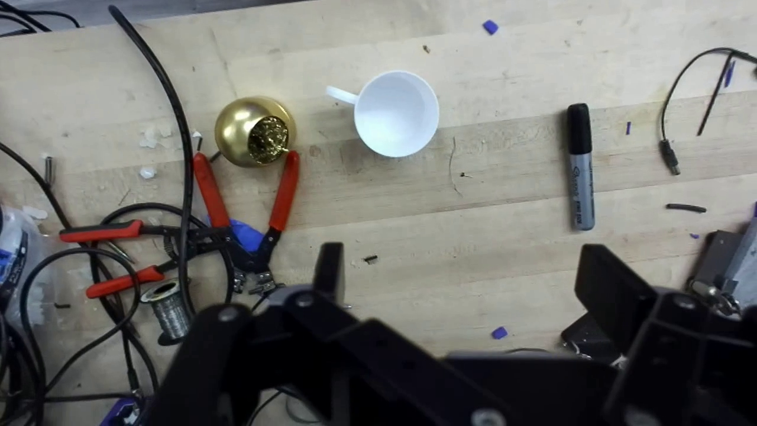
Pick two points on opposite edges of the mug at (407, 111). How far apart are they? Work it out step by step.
True span: about 7.4 cm
Edges: (354, 124), (438, 104)
Span in pixels = sqrt((438 - 354)^2 + (124 - 104)^2) = 86 px
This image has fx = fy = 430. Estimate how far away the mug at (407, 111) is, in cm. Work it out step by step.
Distance = focal length * true span / span in pixels = 430 * 7.4 / 86 = 37.0 cm
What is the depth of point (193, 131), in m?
0.450
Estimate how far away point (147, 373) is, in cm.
53.0
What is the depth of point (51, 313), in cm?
50.1
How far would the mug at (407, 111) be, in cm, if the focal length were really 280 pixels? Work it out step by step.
Distance = focal length * true span / span in pixels = 280 * 7.4 / 86 = 24.1 cm
